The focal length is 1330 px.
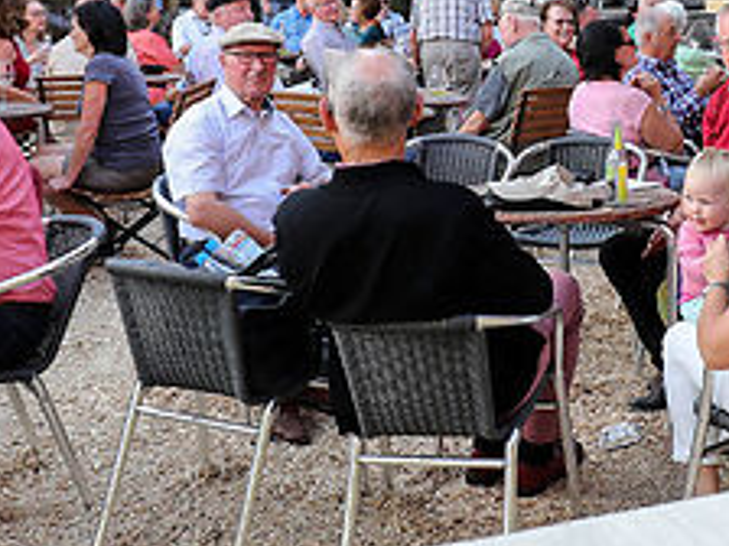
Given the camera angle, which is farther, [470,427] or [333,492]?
[333,492]

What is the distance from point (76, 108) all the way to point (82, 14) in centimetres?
194

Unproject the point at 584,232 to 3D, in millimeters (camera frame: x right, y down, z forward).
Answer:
(940, -171, 5686)

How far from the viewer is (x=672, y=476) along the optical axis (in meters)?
4.11

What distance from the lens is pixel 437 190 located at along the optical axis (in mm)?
3251

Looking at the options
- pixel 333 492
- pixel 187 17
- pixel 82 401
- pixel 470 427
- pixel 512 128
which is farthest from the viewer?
pixel 187 17

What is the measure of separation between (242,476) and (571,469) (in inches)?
50.9

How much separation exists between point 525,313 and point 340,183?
1.83 ft

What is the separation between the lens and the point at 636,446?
14.6ft

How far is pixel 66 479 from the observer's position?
4.56m

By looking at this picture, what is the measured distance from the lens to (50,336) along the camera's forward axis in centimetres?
409

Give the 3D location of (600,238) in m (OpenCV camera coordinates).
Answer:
(1.00, -0.14, 5.62)

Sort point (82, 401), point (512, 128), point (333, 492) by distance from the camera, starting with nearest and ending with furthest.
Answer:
point (333, 492) < point (82, 401) < point (512, 128)

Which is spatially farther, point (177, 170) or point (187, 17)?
point (187, 17)

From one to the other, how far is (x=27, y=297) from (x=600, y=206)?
1.83 m

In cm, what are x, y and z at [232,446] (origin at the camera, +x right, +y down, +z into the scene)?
(-44, 59, 478)

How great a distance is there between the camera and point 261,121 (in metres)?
4.94

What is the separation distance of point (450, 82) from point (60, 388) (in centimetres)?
389

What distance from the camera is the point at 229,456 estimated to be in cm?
468

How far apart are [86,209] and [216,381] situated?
369cm

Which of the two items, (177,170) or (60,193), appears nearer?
(177,170)

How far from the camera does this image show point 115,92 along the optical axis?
6917mm

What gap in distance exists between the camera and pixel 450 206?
321 centimetres
